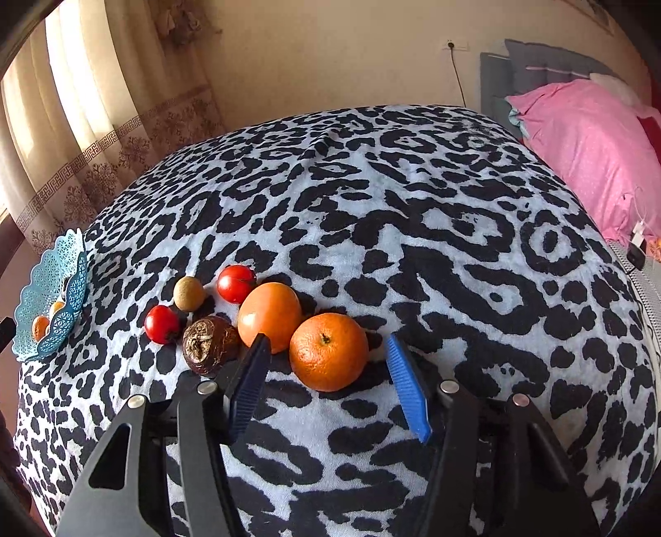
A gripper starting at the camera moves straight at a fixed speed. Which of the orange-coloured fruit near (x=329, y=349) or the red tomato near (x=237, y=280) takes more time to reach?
the red tomato
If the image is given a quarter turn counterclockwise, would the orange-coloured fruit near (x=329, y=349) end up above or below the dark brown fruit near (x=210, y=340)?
above
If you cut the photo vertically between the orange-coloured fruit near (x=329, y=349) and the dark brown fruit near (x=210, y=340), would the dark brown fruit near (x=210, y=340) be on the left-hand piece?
yes
